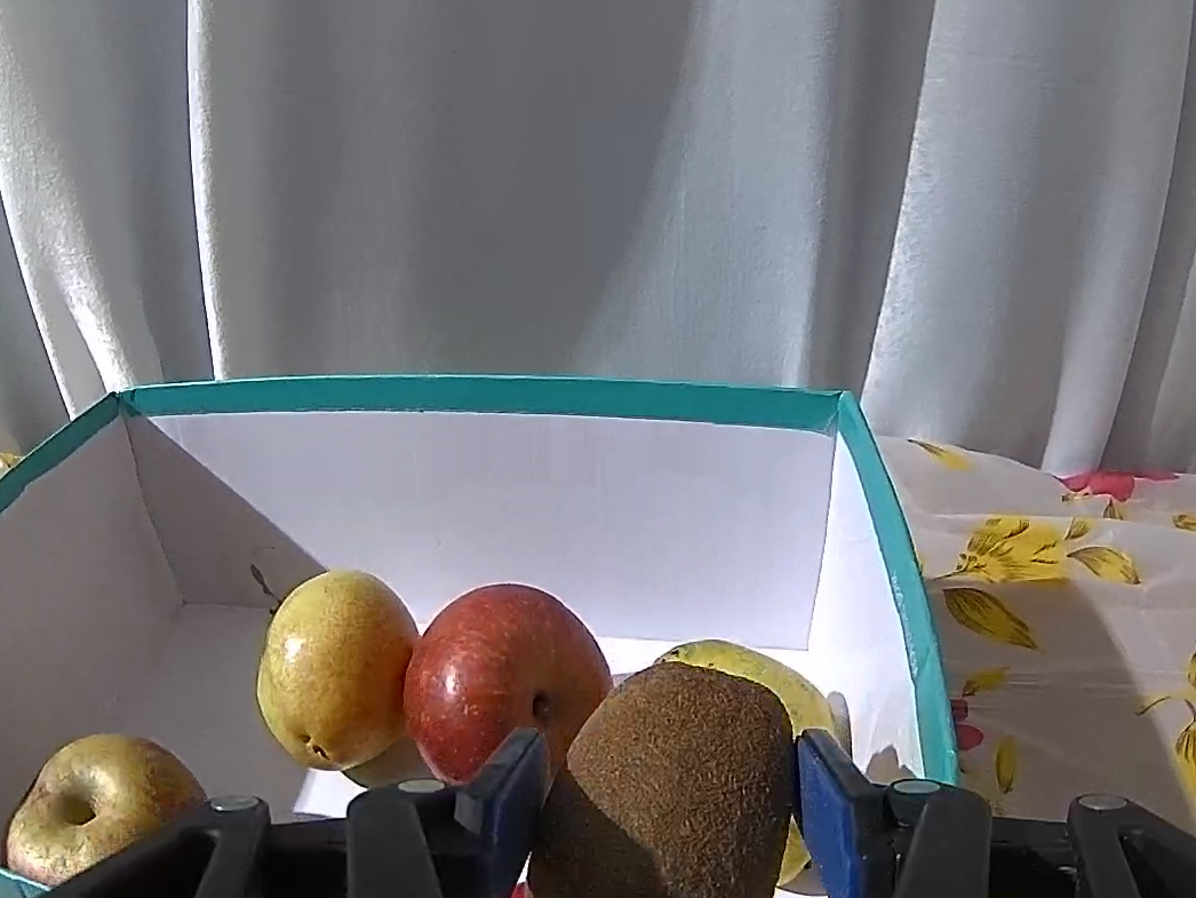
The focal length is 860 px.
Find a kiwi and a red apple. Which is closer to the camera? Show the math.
Kiwi: at (663, 820), depth ≈ 11.8 cm
Red apple: at (504, 660), depth ≈ 24.3 cm
Compare the depths: 11.8 < 24.3
Closer: kiwi
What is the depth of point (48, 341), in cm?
36.0
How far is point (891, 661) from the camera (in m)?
0.194
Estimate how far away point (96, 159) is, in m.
0.315
